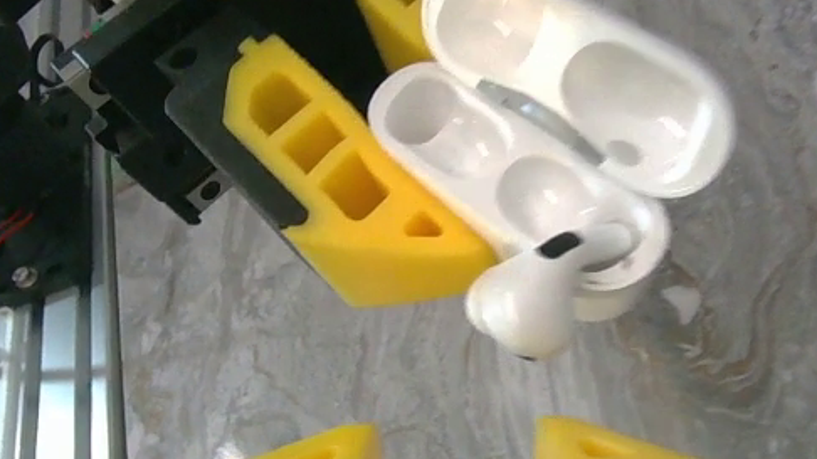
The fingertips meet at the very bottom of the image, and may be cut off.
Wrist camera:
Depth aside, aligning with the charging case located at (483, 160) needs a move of 0.4 cm right and 3.2 cm up.
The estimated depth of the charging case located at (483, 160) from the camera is 10.9 cm.
